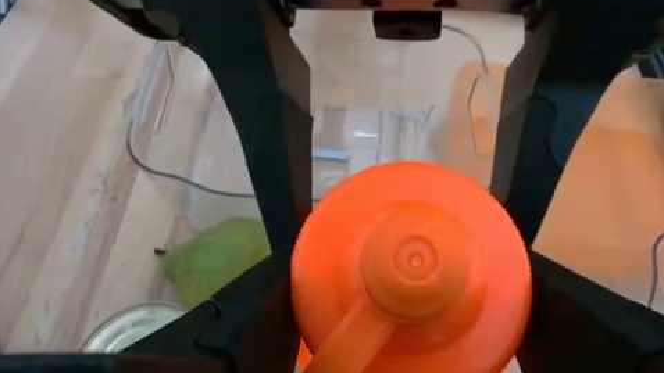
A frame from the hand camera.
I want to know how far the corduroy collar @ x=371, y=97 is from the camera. This image doesn't seem to have a corduroy collar in it.
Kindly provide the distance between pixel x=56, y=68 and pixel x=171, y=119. Roughly 13.1 cm in a straight line.
